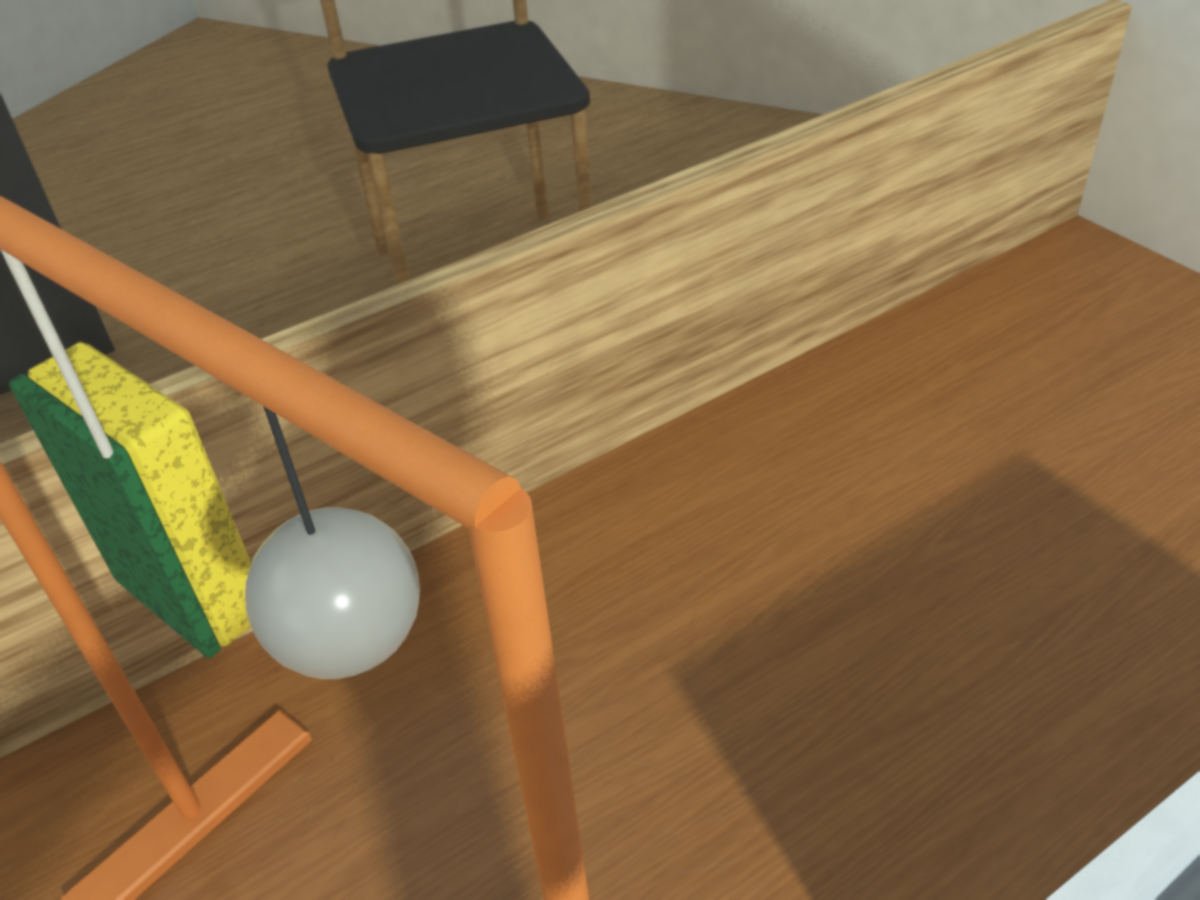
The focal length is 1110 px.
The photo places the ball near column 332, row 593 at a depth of 26 cm.
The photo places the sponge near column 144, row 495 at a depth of 36 cm.
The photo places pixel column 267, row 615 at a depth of 26 cm.
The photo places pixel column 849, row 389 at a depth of 95 cm.
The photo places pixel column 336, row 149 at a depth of 293 cm.
